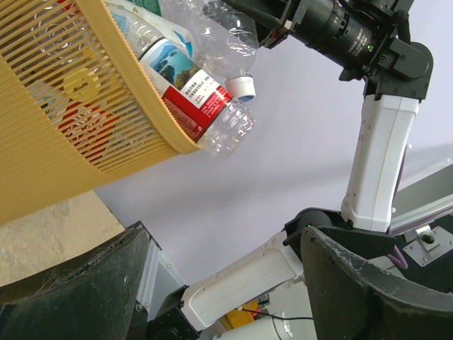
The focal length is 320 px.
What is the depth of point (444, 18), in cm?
67.0
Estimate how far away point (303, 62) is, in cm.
65.9
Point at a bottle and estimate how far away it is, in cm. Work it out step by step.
Location: (224, 26)
Edges: (202, 54), (258, 41)
Apparent size = sqrt((258 - 202)^2 + (54 - 41)^2) = 57 px
Actual size ≈ 7.1 cm
Depth = focal length * actual size / apparent size = 320 * 7.1 / 57 = 39.9 cm
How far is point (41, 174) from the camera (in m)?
0.324
